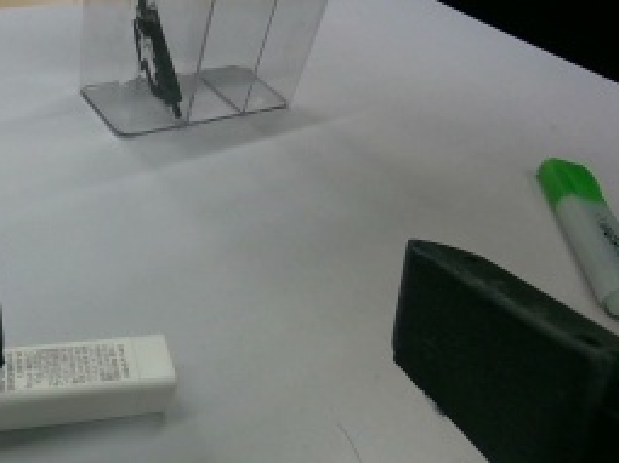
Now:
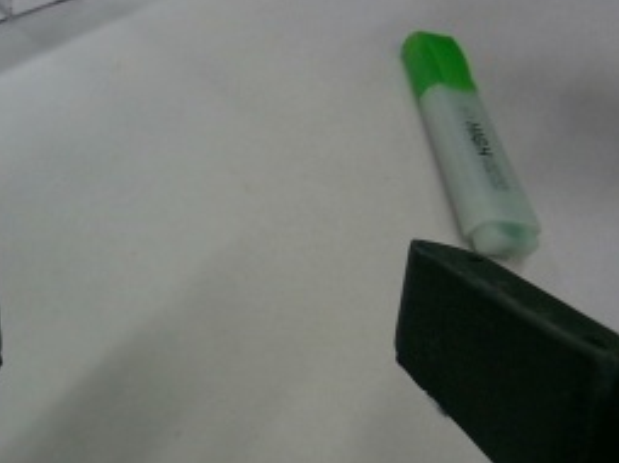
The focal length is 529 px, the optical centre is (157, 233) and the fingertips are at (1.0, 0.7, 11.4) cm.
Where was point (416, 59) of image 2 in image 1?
[551, 177]
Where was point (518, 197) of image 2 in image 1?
out of view
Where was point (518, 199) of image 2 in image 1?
out of view
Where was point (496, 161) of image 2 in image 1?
out of view
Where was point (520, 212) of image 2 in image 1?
out of view
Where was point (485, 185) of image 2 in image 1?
[615, 265]
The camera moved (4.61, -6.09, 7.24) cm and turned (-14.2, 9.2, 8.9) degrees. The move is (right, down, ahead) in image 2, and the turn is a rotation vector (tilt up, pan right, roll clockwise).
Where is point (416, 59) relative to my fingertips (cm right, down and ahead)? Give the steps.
Match in image 1: (551, 177)
Lens distortion: small
Without the rotation = (551, 177) rotated by (14.2, -9.2, -8.9) degrees = (431, -3)
Shift in y = -3 - 59 = -62 px
Pixels from centre = -3 - 233 = -236 px
Depth = (focal length · move down - pixels from centre · move ahead) / shift = (529 · (-6.09) - (-236) · 7.24) / (-62) = (-3221.61 - (-1708.64)) / (-62) = -1512.97 / (-62) = 24.4 cm
Right of the camera = (x - centre x) · depth / focal length = (416 - 157) · 24.4 / 529 = 11.9 cm
Down from the camera = (y - centre y) · depth / focal length = (59 - 233) · 24.4 / 529 = -8.0 cm
Offset = (right, down, depth) - fingertips = (11.9, -8.0, 24.4) - (1.0, 0.7, 11.4) = (10.9, -8.7, 13.0) cm
Between the fingers? no
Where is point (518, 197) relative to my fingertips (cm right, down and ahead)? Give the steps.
Match in image 1: out of view, so can't triangulate
Depth by eye ≈ 19.1 cm
Right of the camera ≈ 13.2 cm
Down from the camera ≈ -1.3 cm
Offset = (right, down, depth) - fingertips = (13.2, -1.3, 19.1) - (1.0, 0.7, 11.4) = (12.2, -2.0, 7.7) cm
Between the fingers? no
